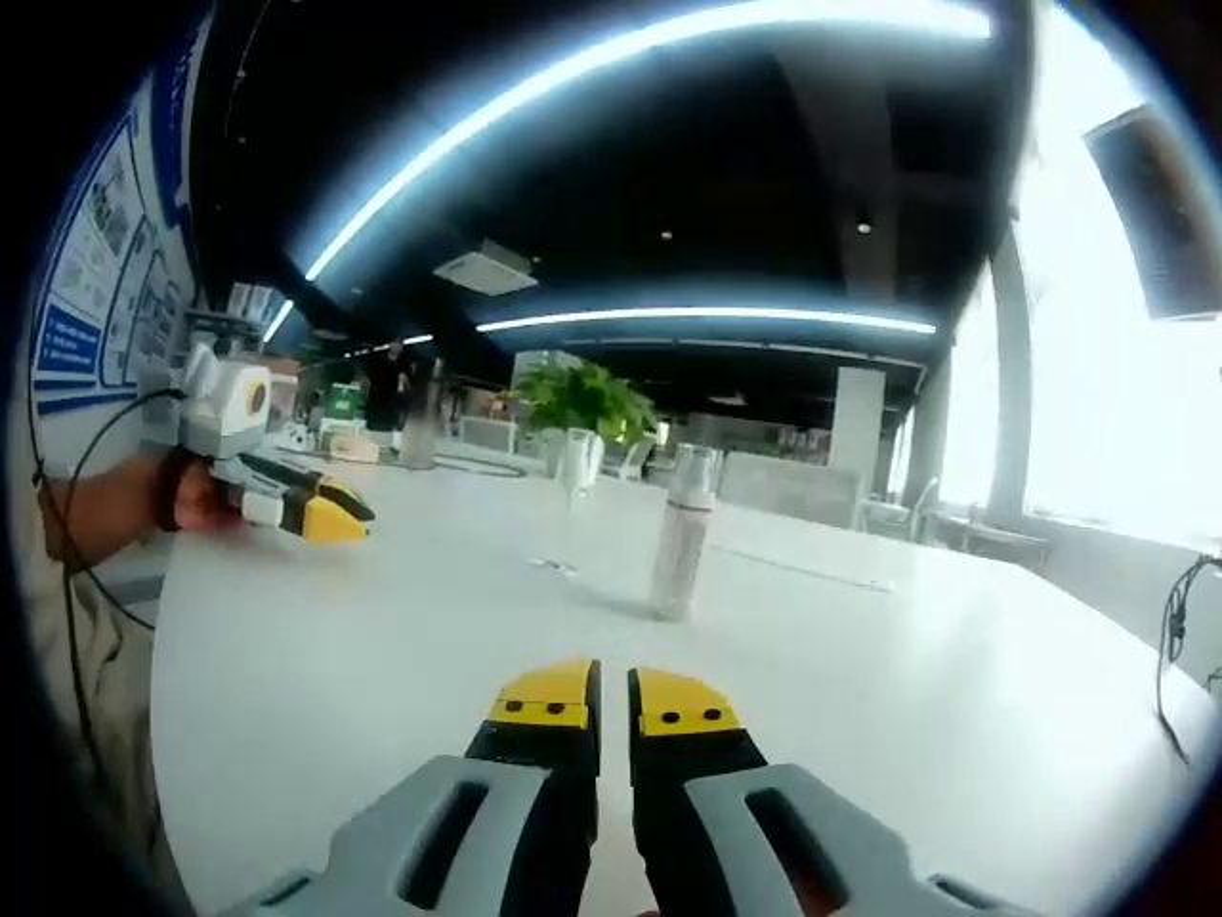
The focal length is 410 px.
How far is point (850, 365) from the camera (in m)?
5.088
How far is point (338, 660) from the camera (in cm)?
13.8
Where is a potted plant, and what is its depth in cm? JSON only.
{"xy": [583, 396], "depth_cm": 96.3}
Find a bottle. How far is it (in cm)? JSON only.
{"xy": [694, 486], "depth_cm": 27.1}
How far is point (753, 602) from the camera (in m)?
0.334
